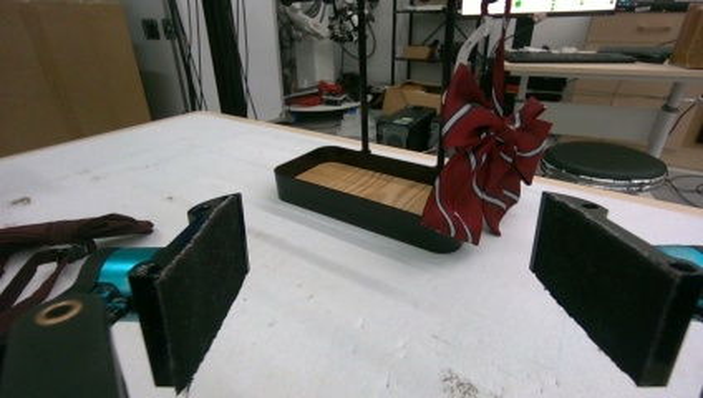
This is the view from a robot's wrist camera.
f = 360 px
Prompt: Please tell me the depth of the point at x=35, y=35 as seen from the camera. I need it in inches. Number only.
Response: 58.1

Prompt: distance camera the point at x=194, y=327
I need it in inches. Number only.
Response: 2.8

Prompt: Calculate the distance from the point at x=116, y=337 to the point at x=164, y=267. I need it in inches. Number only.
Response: 7.9

